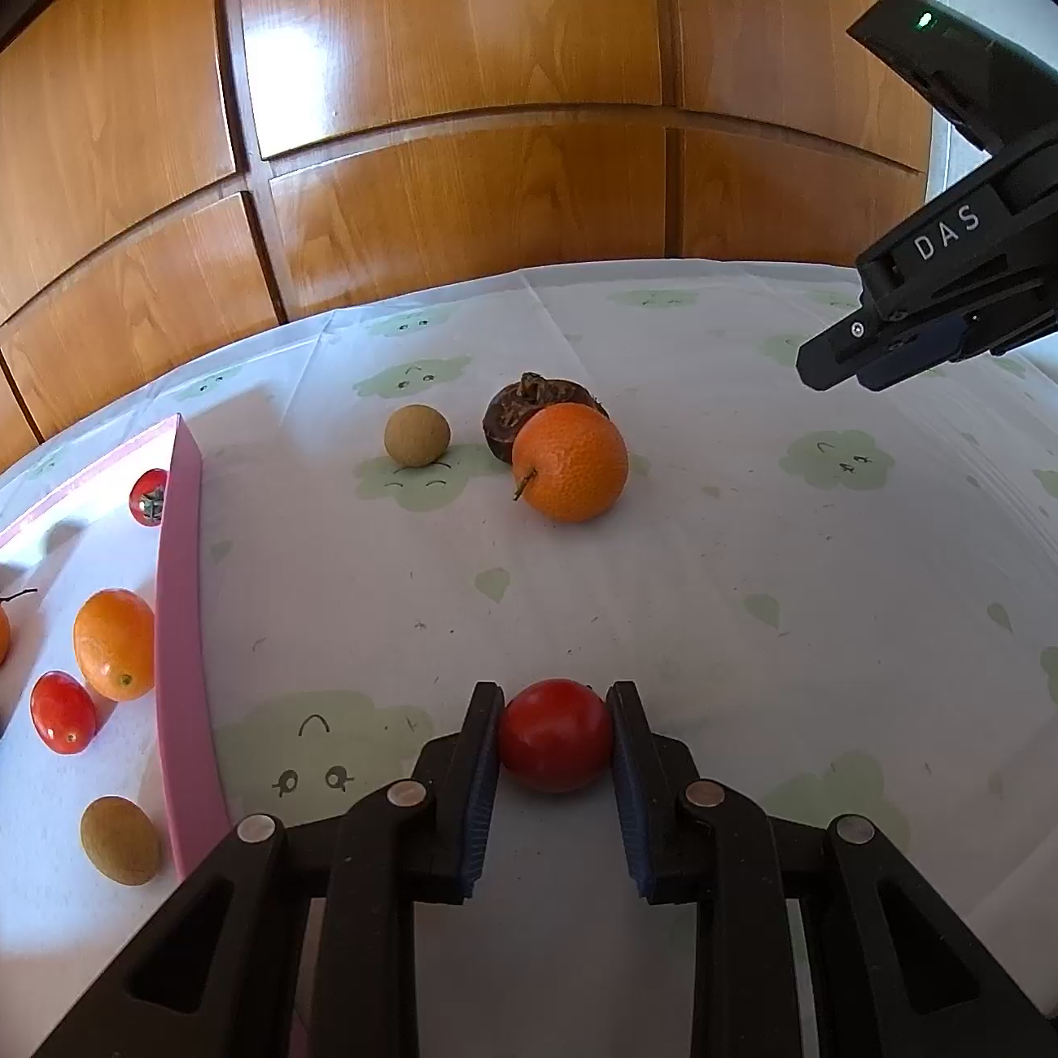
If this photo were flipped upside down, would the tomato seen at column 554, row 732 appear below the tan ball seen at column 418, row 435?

no

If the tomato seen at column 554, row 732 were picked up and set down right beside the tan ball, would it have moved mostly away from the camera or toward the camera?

away from the camera

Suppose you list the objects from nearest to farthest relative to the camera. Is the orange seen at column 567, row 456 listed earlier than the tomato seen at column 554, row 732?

no

